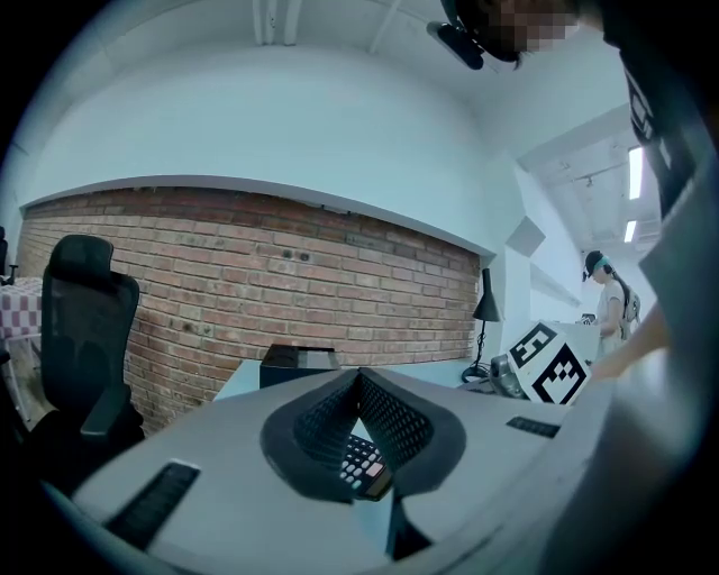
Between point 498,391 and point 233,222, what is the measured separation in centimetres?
86.2

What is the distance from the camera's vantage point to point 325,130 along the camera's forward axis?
54.6 cm

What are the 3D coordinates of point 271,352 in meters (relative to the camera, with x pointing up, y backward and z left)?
(-0.219, -0.494, 0.292)

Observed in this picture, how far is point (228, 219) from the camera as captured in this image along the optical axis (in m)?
0.547

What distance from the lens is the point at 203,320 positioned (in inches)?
19.92

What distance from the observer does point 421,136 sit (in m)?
0.710

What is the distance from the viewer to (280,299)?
1.993ft

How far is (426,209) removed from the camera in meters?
0.680

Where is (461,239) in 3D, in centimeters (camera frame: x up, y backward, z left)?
(22.8, -76.3, -50.3)

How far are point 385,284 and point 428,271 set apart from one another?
0.843 feet

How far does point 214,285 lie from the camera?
52.6cm

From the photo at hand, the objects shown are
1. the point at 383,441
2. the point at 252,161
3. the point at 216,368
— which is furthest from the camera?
the point at 216,368

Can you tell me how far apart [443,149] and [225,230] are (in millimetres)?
1165

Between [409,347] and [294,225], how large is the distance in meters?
0.751

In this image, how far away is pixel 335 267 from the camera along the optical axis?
0.680m

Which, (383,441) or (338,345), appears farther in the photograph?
(338,345)

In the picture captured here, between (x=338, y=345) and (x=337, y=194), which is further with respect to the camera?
(x=338, y=345)

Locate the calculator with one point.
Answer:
(362, 466)
